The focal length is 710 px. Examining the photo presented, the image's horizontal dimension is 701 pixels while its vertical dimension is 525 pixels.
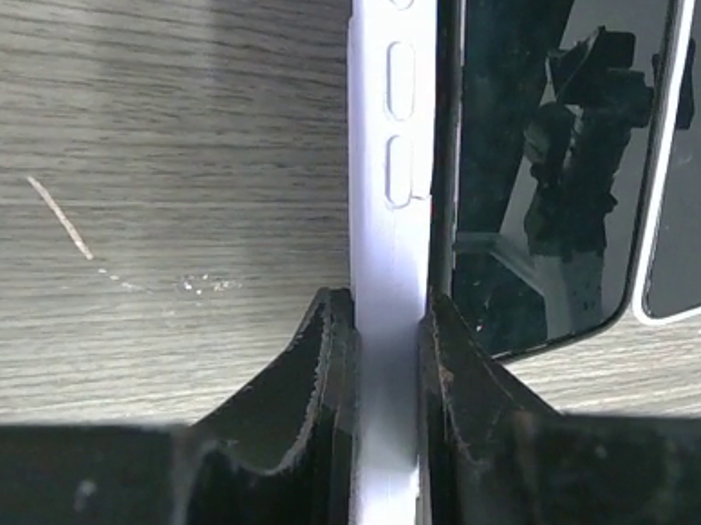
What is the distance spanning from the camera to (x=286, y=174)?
0.179 metres

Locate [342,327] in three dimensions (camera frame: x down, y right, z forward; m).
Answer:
(0.010, -0.001, 0.116)

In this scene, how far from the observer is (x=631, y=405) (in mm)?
281

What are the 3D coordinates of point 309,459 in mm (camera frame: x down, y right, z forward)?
(18, -4, 65)

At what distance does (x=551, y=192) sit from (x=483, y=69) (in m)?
0.046

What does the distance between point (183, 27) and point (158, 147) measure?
2.7 cm

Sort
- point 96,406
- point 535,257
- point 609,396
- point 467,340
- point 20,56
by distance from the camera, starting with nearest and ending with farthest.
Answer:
point 467,340 → point 20,56 → point 96,406 → point 535,257 → point 609,396

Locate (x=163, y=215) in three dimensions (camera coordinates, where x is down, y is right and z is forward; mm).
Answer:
(-11, -44, 171)

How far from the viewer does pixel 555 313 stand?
0.224 metres

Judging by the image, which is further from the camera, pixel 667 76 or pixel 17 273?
pixel 667 76

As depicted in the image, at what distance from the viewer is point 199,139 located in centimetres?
16.6

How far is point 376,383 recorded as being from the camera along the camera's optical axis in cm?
12.2

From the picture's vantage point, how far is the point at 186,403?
19.7 cm

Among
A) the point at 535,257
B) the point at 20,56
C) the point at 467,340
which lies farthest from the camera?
the point at 535,257

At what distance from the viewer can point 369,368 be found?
12.1cm

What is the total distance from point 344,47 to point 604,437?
0.491 feet

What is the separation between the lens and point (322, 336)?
111 mm

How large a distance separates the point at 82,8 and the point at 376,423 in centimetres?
10.1

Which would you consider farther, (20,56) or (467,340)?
(20,56)

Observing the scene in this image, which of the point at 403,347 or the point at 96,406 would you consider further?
the point at 96,406

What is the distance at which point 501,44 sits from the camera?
6.85 inches

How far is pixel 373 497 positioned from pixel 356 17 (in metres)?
0.082

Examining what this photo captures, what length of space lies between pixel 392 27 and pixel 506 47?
0.085m
